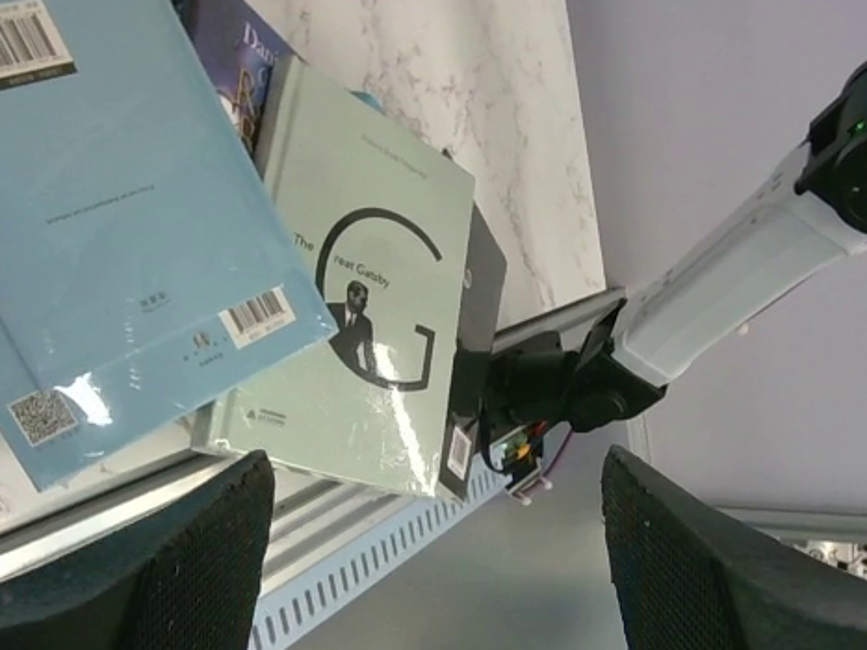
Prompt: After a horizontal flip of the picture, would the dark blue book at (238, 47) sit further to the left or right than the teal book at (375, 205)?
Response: right

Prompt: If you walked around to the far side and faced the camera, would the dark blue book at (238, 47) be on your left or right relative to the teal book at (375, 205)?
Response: right

